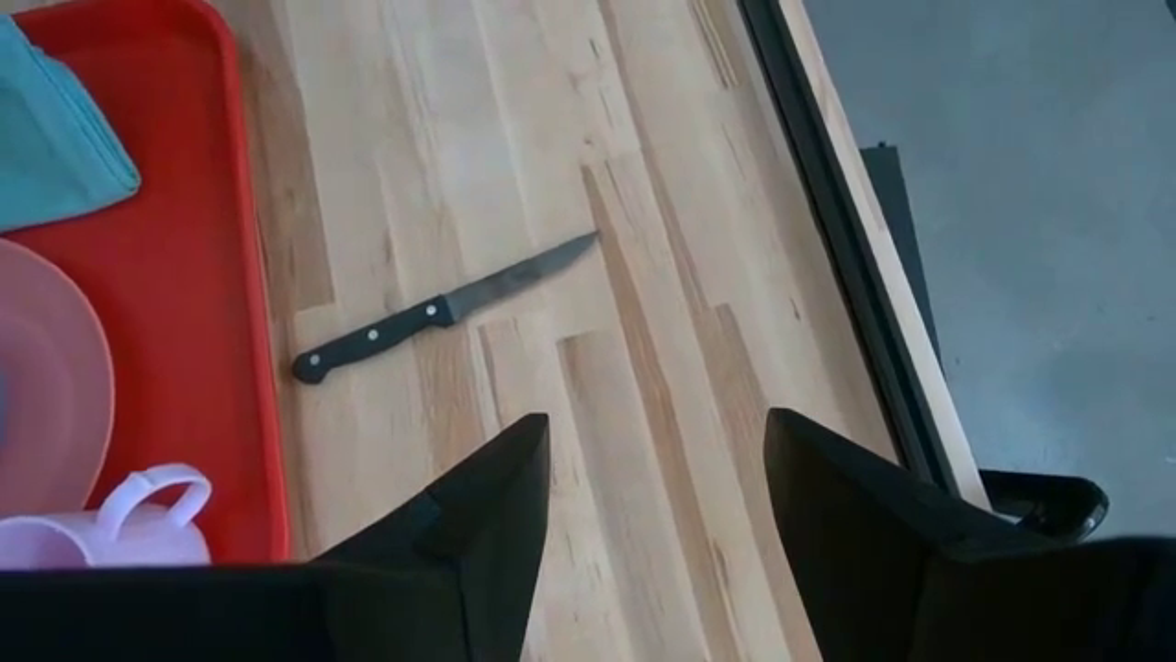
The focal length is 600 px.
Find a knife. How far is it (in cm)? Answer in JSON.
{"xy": [447, 309], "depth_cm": 37.9}
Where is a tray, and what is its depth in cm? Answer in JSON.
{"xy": [160, 256], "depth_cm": 39.8}
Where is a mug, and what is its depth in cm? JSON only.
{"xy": [136, 532], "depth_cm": 30.7}
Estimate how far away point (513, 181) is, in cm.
40.4
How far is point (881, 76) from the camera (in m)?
1.319
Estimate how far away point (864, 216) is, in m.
0.381
